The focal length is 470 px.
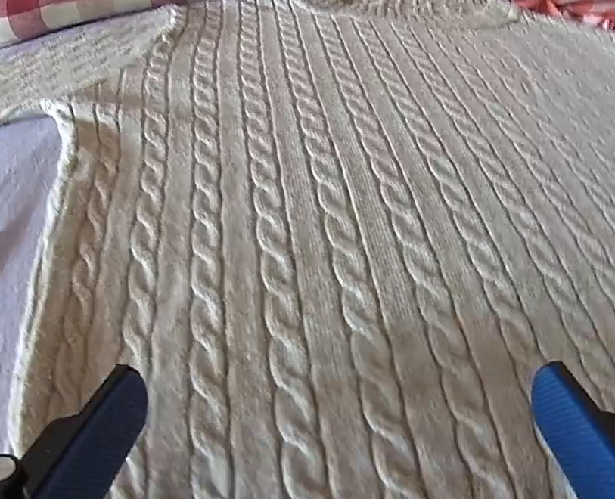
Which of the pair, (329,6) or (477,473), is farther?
(329,6)

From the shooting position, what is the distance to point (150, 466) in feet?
0.389

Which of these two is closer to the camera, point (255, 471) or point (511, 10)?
point (255, 471)

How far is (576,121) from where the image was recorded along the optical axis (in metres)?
0.246

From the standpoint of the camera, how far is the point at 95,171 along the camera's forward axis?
20.0cm

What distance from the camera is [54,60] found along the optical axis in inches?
11.79

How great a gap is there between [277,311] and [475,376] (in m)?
0.069

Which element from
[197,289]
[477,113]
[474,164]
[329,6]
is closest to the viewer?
[197,289]

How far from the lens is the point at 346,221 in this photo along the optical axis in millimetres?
184

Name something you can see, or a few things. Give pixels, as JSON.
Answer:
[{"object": "cream cable-knit sweater", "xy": [359, 231]}]

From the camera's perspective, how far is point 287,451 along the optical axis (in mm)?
123

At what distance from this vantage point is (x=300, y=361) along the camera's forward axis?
0.143 metres

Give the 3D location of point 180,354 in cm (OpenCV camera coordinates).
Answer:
(-4.1, 3.4, 14.3)

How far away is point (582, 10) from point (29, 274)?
56.9 cm

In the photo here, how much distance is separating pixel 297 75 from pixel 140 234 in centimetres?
14.7

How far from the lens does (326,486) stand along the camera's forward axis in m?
0.117

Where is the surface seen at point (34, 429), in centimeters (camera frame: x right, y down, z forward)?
(-8.5, 5.6, 11.8)

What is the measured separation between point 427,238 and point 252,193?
0.247ft
